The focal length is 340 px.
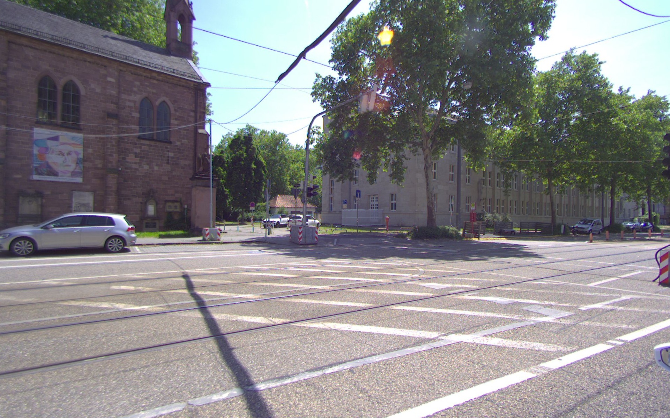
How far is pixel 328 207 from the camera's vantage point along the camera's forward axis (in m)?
49.4

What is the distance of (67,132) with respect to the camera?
1818cm

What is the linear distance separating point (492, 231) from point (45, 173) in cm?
3185

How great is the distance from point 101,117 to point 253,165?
108ft

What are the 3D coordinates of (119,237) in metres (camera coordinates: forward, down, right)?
(13.47, 0.97, -8.57)

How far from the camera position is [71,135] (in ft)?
60.0

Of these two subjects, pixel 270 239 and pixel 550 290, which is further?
pixel 270 239

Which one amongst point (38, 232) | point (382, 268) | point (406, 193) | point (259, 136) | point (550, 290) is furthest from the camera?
point (259, 136)

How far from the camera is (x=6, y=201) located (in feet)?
54.6

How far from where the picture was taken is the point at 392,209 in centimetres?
4029

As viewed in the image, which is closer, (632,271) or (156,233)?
(632,271)

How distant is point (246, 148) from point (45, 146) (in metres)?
35.9

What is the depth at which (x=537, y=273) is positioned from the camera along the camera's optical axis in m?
9.02

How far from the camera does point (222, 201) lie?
197ft

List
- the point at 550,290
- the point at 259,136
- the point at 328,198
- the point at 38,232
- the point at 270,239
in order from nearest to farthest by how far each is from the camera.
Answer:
1. the point at 550,290
2. the point at 38,232
3. the point at 270,239
4. the point at 328,198
5. the point at 259,136

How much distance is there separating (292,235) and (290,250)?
395 centimetres

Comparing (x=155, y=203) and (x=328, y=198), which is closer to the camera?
(x=155, y=203)

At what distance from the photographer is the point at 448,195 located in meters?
41.5

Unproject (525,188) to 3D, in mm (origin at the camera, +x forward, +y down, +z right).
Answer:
(52064, -3385, 28402)

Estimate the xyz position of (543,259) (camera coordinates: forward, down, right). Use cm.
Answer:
(1203, 161, 722)

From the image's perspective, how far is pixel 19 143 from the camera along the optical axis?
16.9 metres

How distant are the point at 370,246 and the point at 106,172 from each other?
14.8 m

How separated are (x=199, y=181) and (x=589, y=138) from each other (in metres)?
33.3
